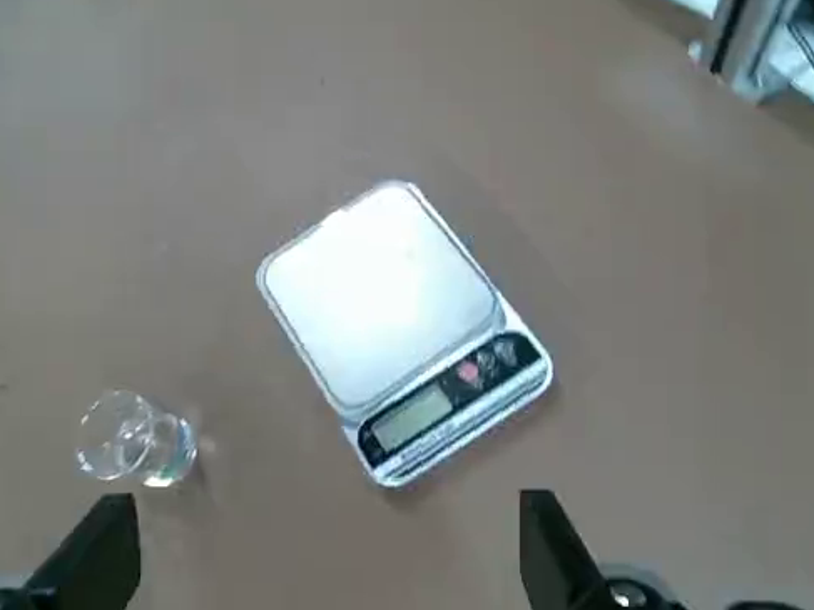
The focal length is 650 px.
Is the balance less than 200 millimetres from where the fingers end? Yes or no?
No.

